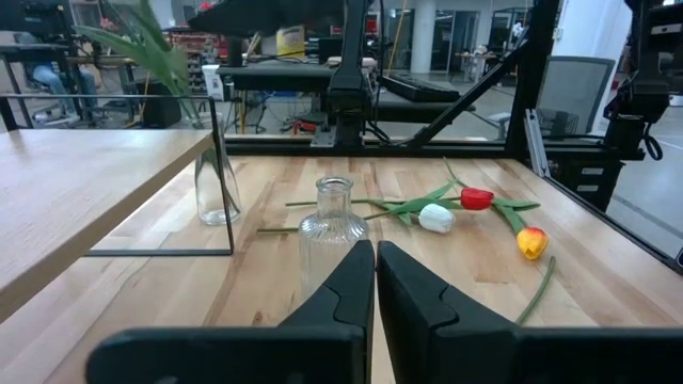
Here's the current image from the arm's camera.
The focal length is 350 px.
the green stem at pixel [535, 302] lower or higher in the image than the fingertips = lower
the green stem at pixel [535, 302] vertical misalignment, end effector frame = 152 mm down
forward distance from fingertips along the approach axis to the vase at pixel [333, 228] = 143 mm
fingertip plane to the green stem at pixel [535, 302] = 175 mm
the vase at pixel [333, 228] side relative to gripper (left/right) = left
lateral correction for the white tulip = 106 mm to the right
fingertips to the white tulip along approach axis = 300 mm
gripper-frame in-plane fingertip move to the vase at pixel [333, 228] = 19 mm to the left, 59 mm down
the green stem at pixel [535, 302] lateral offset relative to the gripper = 170 mm to the right
